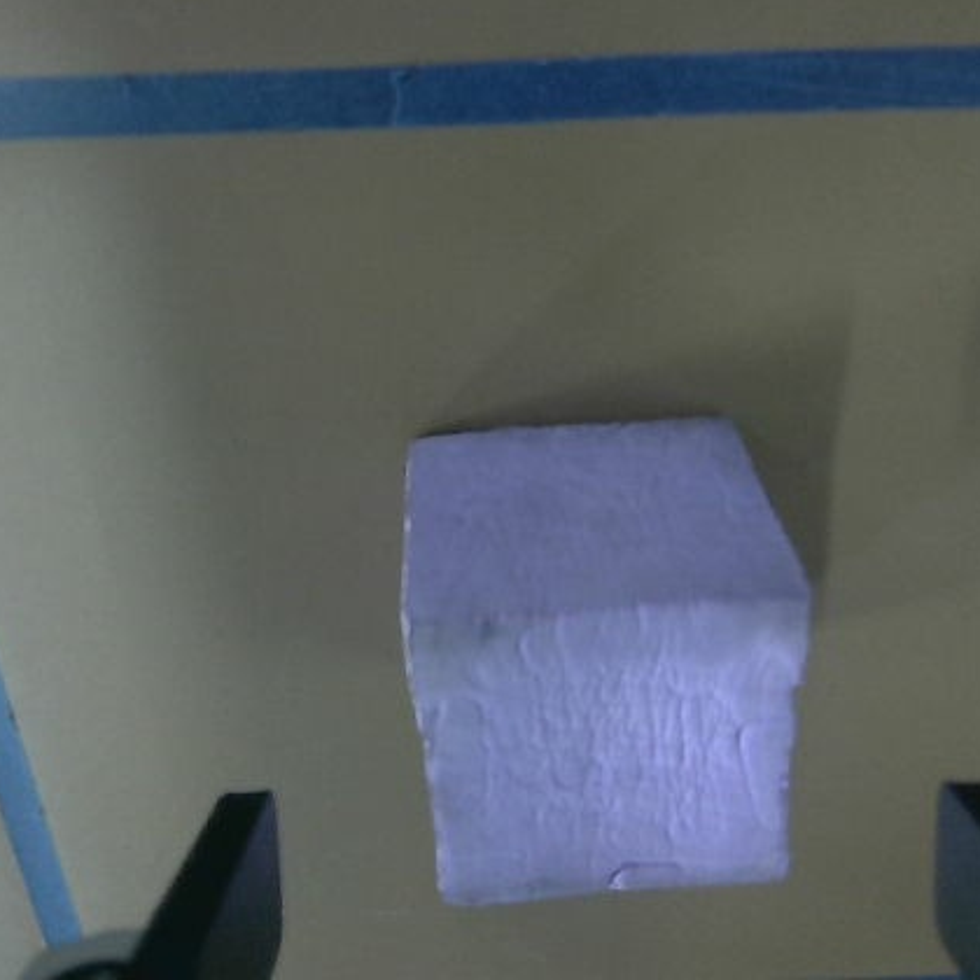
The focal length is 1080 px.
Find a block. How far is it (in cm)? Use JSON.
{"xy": [610, 593], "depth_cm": 15.7}
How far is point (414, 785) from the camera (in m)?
0.249
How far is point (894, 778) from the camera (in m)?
0.252
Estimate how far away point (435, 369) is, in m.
0.199
